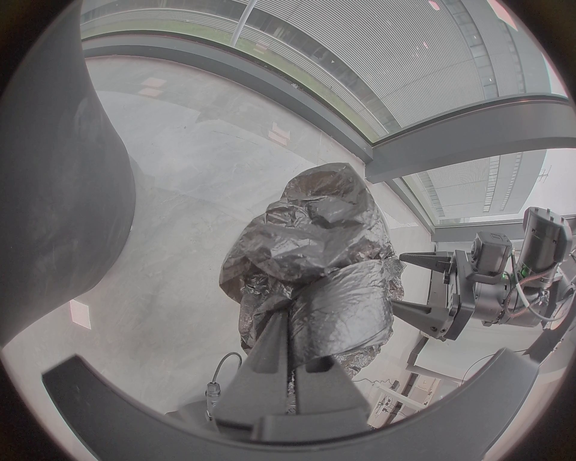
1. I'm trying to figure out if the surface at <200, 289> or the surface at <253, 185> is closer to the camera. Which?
The surface at <200, 289>
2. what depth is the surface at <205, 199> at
Roughly 11.6 inches
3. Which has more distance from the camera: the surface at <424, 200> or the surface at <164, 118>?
The surface at <424, 200>
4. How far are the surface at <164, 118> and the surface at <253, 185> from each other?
Roughly 10.4 inches
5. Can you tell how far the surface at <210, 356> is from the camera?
Roughly 10.8 inches
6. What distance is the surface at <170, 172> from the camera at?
Roughly 10.1 inches
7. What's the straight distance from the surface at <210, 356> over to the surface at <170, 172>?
Roughly 16.2 inches
